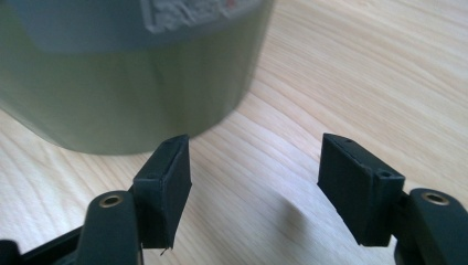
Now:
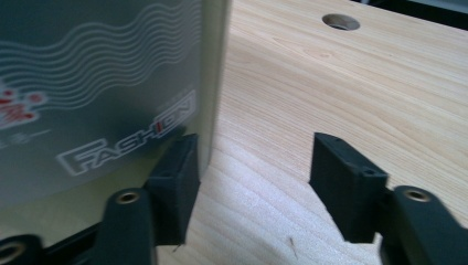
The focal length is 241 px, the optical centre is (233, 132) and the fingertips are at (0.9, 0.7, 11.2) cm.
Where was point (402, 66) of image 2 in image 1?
[446, 20]
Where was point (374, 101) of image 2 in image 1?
[412, 48]
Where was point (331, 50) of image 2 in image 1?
[371, 0]
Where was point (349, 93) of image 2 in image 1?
[385, 39]
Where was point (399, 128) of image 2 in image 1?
[436, 74]
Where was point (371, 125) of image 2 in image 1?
[406, 70]
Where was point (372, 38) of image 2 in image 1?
out of view
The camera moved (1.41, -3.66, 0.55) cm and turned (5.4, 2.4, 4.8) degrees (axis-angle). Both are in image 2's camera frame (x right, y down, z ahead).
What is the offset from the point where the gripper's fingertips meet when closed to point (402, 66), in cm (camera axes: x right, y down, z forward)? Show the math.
In image 1: (446, 20)
Lens distortion: small
Without the rotation = (446, 20) rotated by (-5.4, -2.4, -4.8) degrees = (412, 34)
Disparity in y = 34 - 66 = -32 px
Pixels from centre = 34 - 132 = -98 px
Depth = (focal length · move down - pixels from centre · move ahead) / disparity = (241 · (-3.66) - (-98) · 0.55) / (-32) = (-882.06 - (-53.9)) / (-32) = -828.16 / (-32) = 25.9 cm
Right of the camera ≈ 18.4 cm
Down from the camera ≈ -7.1 cm
Offset = (right, down, depth) - fingertips = (18.4, -7.1, 25.9) - (0.9, 0.7, 11.2) = (17.5, -7.8, 14.7) cm
Would closing now pinch that exact spot? no
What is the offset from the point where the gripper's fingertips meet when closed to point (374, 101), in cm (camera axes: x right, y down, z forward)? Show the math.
In image 1: (412, 48)
Lens distortion: small
Without the rotation = (412, 48) rotated by (-5.4, -2.4, -4.8) degrees = (386, 61)
Disparity in y = 61 - 101 = -40 px
Pixels from centre = 61 - 132 = -71 px
Depth = (focal length · move down - pixels from centre · move ahead) / disparity = (241 · (-3.66) - (-71) · 0.55) / (-40) = (-882.06 - (-39.05)) / (-40) = -843.01 / (-40) = 21.1 cm
Right of the camera ≈ 12.5 cm
Down from the camera ≈ -2.8 cm
Offset = (right, down, depth) - fingertips = (12.5, -2.8, 21.1) - (0.9, 0.7, 11.2) = (11.6, -3.5, 9.9) cm
Would closing now pinch that exact spot? no
